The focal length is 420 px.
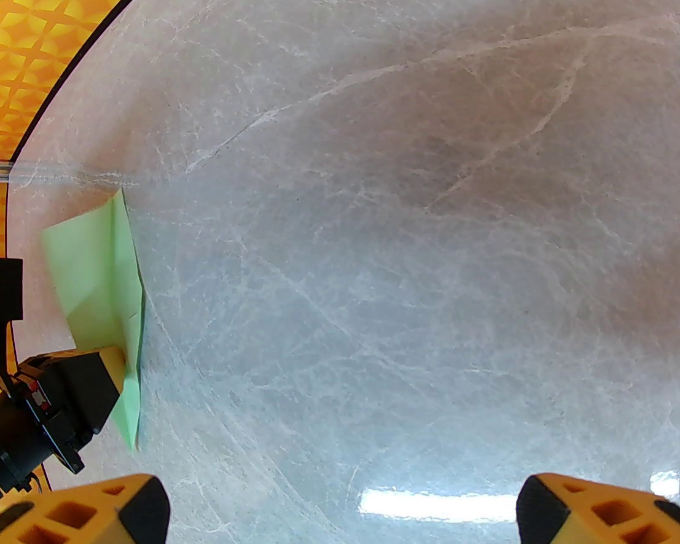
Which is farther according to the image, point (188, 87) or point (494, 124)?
point (188, 87)

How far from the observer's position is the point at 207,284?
22.8cm

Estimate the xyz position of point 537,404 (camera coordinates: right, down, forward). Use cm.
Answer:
(7.7, 5.0, 14.0)

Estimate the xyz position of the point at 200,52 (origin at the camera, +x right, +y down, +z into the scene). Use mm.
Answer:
(-93, -148, 234)

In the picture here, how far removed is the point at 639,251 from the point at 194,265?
0.740 ft

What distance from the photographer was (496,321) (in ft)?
0.487

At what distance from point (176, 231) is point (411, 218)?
0.500 ft

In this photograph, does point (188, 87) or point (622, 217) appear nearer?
point (622, 217)

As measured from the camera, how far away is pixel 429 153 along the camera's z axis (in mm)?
161

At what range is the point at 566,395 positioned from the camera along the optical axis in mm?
134

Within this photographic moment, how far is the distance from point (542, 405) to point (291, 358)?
11.7 cm

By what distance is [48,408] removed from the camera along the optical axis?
0.201m

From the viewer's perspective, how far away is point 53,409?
0.203 m

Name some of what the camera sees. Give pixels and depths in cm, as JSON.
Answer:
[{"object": "paper plane", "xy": [99, 281], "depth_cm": 28.5}]

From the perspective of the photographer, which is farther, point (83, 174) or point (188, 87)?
point (83, 174)

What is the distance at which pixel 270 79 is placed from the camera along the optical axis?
203 mm

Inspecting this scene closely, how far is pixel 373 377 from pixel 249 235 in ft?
0.311

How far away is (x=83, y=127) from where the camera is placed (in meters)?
0.337
